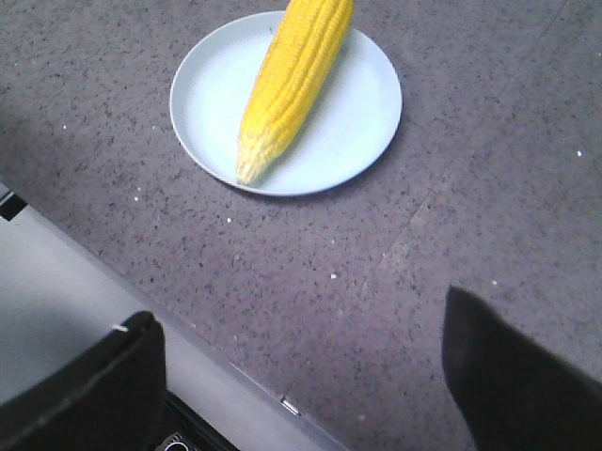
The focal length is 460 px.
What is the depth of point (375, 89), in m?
0.393
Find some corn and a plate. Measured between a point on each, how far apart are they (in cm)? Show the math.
Corn: pixel (308, 39), depth ≈ 35.1 cm
Plate: pixel (352, 122), depth ≈ 38.3 cm
Gap in the image plane ≈ 6.7 cm
Depth gap = 38.3 - 35.1 = 3.2 cm
Straight-line distance = sqrt(gap in the image plane^2 + depth gap^2) = sqrt(6.7^2 + 3.2^2) = 7.4 cm
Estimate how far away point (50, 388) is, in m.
0.080
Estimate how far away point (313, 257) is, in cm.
33.4
